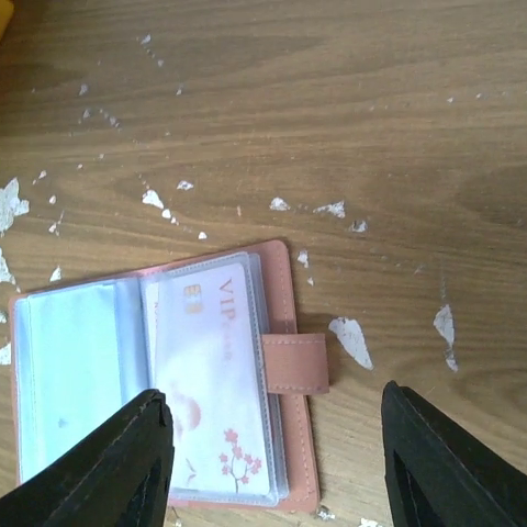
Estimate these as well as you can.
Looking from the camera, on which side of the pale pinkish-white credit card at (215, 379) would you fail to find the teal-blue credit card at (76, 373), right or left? right
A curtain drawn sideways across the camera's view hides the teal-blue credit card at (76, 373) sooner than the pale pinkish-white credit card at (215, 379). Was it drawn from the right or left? left
